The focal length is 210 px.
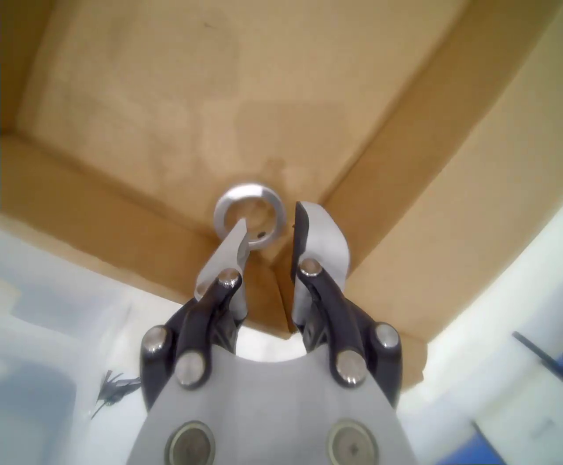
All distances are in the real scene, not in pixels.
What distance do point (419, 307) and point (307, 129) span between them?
0.185m

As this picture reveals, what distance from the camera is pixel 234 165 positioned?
14.6 centimetres

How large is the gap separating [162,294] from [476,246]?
23.4cm

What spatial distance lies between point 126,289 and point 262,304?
124 millimetres

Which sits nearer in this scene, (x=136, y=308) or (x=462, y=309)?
(x=136, y=308)

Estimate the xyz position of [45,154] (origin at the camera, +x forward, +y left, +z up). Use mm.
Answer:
(121, 139, 43)

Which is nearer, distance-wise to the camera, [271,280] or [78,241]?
[78,241]

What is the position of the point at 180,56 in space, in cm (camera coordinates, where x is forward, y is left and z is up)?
(11.7, 5.3, 9.7)

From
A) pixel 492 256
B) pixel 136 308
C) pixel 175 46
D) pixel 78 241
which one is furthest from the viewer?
pixel 492 256

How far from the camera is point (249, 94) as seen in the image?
13.0 cm

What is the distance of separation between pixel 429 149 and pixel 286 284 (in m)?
0.123

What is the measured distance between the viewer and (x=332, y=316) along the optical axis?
0.231ft

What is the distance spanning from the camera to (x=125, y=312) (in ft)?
0.608

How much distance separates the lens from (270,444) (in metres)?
0.045

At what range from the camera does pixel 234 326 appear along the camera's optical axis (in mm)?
88

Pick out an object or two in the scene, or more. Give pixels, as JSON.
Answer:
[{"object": "metal ring", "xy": [248, 192]}]

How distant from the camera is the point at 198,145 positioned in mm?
138

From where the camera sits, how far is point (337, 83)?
0.438 feet
